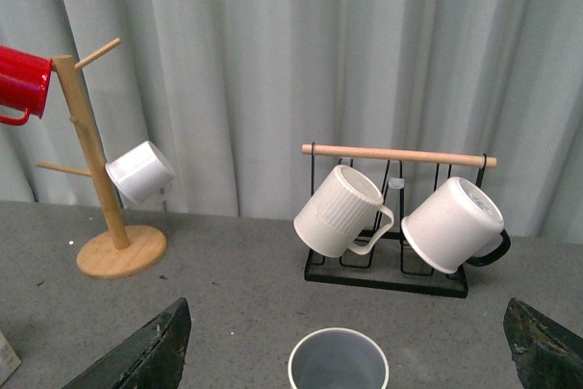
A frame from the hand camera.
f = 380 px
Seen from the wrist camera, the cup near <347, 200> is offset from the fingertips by 3.7 centimetres right.
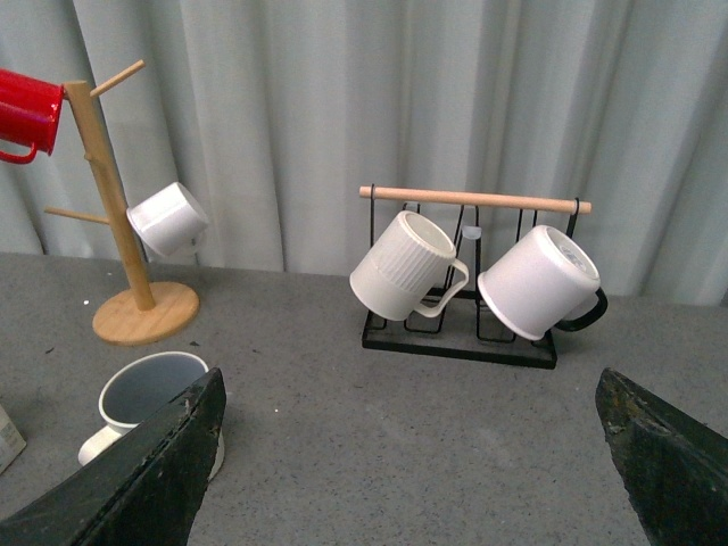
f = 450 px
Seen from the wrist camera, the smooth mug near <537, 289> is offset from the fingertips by 15.9 centimetres right.
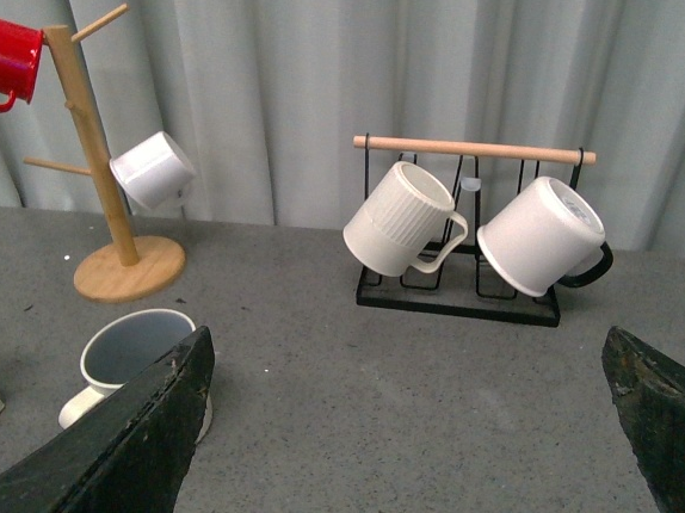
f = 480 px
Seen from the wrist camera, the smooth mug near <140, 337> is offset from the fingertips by 19.1 centimetres left.
